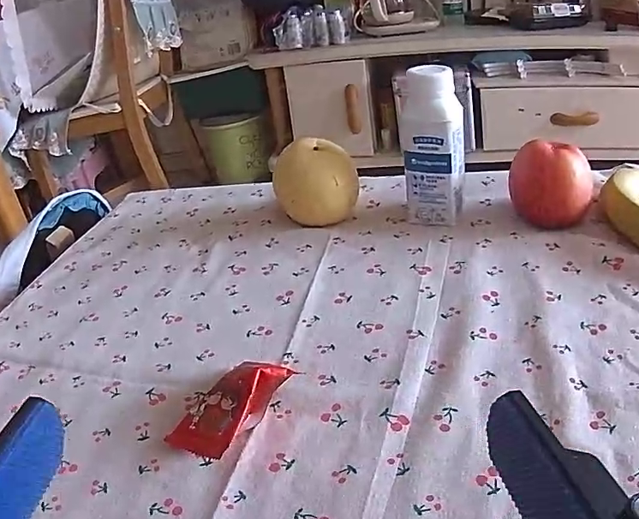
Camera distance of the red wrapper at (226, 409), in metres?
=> The depth is 0.285 m.
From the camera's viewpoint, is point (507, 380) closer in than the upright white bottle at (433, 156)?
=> Yes.
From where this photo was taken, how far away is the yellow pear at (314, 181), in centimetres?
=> Roughly 46.5 cm.
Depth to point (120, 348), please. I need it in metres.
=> Estimated at 0.377 m.
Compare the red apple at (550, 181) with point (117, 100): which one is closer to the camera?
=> The red apple at (550, 181) is closest.
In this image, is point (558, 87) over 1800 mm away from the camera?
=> No.
